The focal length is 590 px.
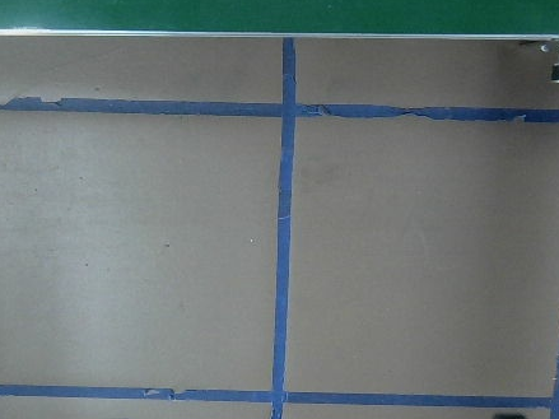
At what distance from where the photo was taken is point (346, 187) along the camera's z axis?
466 millimetres

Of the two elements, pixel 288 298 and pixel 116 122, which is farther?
pixel 288 298

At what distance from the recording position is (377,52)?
1.467ft

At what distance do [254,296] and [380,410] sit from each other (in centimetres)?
14.8

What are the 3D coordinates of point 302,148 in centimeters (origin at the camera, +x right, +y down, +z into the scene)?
(1.8, -4.8, 46.0)

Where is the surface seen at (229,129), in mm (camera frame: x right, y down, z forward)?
(-39, -62, 456)

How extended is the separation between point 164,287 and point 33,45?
8.36 inches

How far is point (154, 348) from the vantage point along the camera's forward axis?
0.49m

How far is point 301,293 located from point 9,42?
0.30 m

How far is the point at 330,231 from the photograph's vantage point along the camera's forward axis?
0.47 meters

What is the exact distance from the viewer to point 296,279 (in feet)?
1.57

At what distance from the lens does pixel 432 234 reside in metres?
0.47

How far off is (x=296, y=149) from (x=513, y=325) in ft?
0.76

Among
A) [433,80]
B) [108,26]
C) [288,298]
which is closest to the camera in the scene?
[108,26]

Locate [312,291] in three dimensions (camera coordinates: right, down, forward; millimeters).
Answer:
(27, 67, 482)

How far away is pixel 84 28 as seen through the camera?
37.3cm

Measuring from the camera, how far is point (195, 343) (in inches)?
19.24

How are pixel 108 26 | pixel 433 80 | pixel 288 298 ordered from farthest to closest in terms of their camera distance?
pixel 288 298, pixel 433 80, pixel 108 26

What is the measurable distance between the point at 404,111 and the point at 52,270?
1.009 feet

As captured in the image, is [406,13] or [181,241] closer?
[406,13]

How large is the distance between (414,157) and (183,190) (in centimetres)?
18.3

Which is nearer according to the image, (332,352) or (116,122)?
(116,122)

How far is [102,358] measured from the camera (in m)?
0.49
